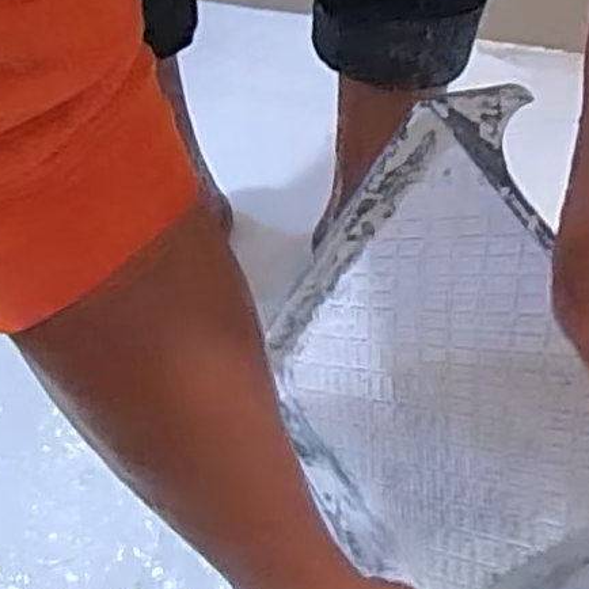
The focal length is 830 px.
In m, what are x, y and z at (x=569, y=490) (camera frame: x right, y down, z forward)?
(0.162, 0.115, 0.475)

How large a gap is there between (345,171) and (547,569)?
0.372 m

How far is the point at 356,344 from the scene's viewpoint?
1.899ft

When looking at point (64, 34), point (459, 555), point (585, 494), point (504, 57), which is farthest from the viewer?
point (504, 57)

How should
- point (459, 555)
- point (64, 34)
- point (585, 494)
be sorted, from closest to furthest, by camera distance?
1. point (64, 34)
2. point (585, 494)
3. point (459, 555)

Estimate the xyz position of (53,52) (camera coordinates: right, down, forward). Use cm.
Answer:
(-6.7, -6.6, 24.2)

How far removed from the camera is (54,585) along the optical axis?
62.9 cm

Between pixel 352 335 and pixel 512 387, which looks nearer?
pixel 512 387

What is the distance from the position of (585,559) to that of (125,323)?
35.0 cm

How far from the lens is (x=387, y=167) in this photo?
20.16 inches

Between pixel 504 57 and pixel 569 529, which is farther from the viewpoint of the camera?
pixel 504 57

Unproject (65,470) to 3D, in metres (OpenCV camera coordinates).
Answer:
(-0.193, 0.149, 0.689)

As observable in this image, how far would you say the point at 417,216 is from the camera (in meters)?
0.521

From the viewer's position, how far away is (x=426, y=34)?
2.025 ft

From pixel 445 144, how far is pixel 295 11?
55.7 cm

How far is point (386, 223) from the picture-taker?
54.0 cm

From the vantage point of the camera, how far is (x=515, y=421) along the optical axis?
1.602ft

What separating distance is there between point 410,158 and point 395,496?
23.5 cm

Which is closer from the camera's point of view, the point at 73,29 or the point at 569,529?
the point at 73,29

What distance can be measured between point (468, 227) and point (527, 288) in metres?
0.052

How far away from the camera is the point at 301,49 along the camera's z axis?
1005 millimetres

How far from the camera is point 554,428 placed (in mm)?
469

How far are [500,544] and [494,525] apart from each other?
15mm
